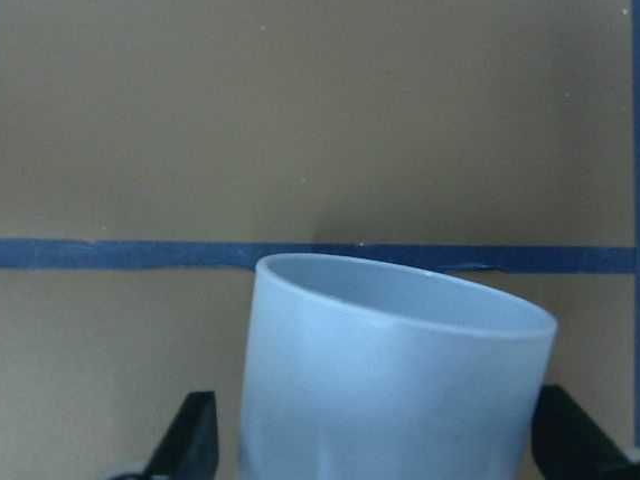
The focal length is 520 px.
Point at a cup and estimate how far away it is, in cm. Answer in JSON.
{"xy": [397, 391], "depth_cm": 11.2}
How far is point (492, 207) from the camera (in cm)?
18.7
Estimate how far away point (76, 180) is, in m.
0.17
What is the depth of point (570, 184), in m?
0.19
